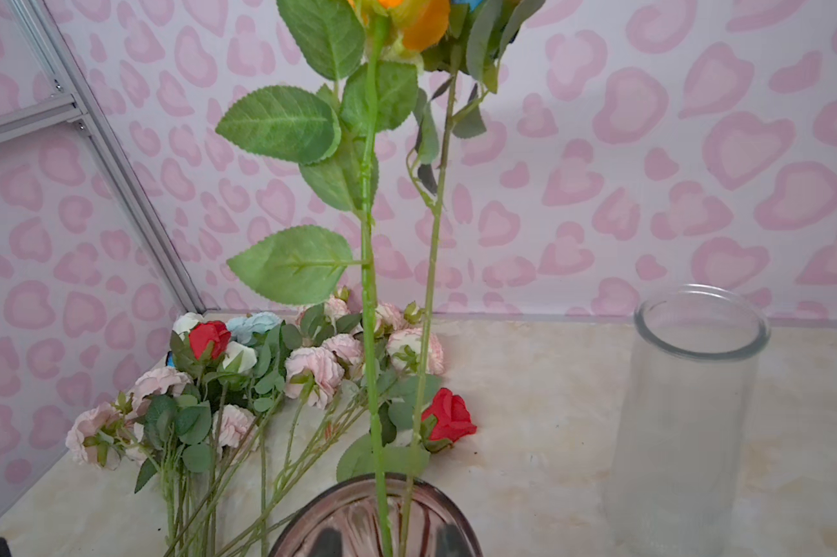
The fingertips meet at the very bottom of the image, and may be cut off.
Question: Should the hand be moved left or right to match up with the vase near <344, 507>? Tell me briefly.
Answer: Left, as far as I can tell.

Question: Relative to the gripper, is the red rose near <455, 426> on the left?
Answer: No.

Question: How far forward along the tool axis does the vase near <344, 507> sit relative to the gripper's fingertips? Tell me briefly.
Answer: Approx. 3.3 inches.

